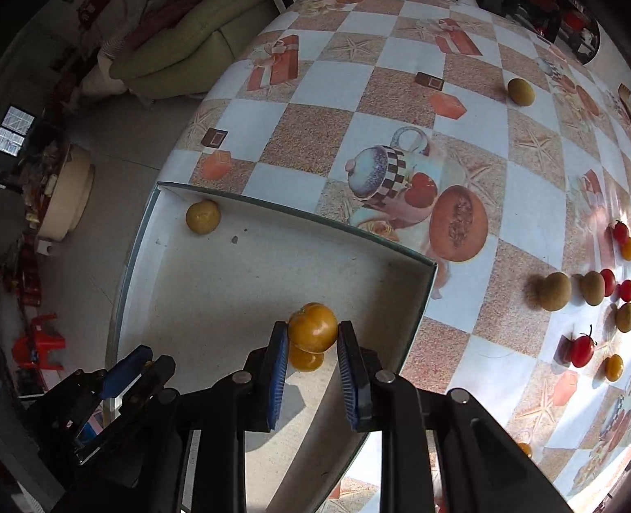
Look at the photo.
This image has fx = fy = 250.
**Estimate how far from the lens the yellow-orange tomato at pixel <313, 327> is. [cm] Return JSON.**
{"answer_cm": 10.9}

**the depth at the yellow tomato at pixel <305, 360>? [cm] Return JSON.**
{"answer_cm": 13.7}

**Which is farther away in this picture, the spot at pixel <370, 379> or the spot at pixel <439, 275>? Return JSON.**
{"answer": "spot at pixel <439, 275>"}

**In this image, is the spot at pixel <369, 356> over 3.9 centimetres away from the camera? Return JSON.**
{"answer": true}

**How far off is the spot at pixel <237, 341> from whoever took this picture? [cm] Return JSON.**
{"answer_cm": 16.5}

